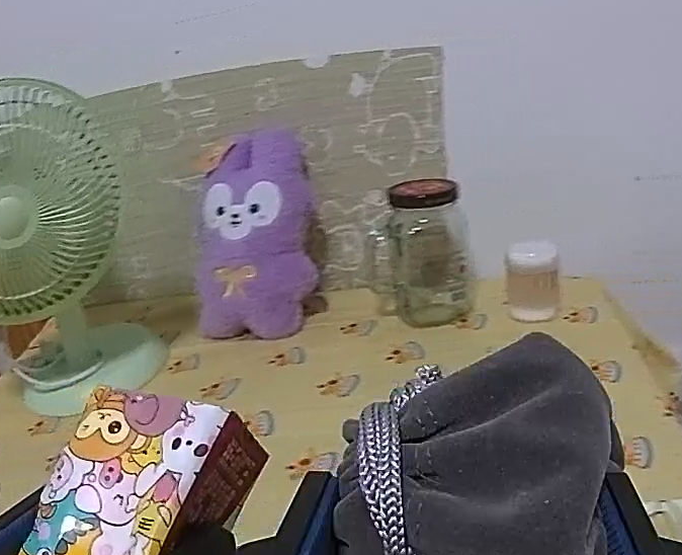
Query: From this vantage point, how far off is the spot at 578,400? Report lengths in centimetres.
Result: about 10.6 centimetres
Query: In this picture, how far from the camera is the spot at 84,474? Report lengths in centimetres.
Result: about 14.0 centimetres
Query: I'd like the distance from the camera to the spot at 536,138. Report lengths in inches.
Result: about 26.8 inches
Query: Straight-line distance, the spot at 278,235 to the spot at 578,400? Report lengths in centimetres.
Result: about 56.7 centimetres
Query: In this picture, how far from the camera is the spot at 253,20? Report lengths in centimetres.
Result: about 67.0 centimetres
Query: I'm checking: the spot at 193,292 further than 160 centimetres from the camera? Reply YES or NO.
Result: NO
